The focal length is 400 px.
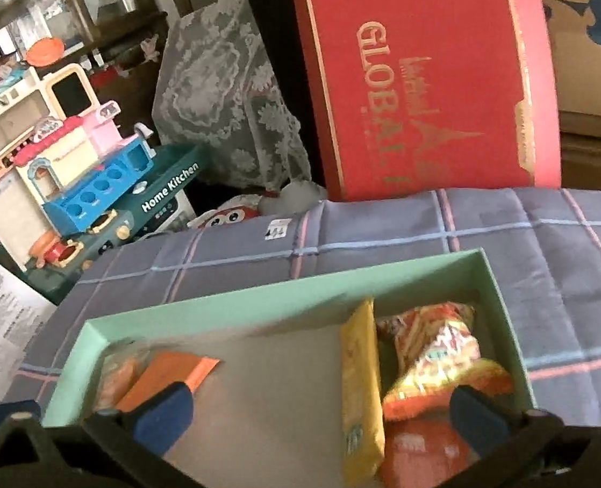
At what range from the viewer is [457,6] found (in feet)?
1.359

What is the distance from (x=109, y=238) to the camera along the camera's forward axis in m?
0.782

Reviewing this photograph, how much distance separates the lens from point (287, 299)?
1.068 ft

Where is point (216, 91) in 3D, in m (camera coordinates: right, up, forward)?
(-0.212, 0.388, 0.945)

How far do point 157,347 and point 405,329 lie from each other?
0.240 m

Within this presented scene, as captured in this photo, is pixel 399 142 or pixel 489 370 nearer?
pixel 489 370

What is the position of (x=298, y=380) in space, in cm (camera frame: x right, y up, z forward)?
(-0.2, -10.7, 30.3)

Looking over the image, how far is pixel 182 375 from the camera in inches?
12.29

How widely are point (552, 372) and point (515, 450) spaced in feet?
0.759

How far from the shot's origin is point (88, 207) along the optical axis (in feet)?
2.627

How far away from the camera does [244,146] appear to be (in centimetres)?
98.6

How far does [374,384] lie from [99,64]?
4.335ft

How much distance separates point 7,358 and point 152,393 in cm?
41.8

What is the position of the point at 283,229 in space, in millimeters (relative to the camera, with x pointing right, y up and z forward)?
(-20, 17, 469)

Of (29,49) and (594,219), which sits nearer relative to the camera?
(594,219)

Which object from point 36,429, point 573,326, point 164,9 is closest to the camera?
point 36,429

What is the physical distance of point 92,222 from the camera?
79.8 cm

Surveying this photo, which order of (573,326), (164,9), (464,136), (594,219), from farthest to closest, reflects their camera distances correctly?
(164,9) → (464,136) → (594,219) → (573,326)

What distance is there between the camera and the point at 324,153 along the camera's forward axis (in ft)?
1.949

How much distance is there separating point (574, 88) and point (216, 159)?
0.876 m

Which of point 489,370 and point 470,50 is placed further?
point 470,50

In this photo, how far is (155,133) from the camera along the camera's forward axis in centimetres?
114.7

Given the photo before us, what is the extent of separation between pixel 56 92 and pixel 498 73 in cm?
93.9
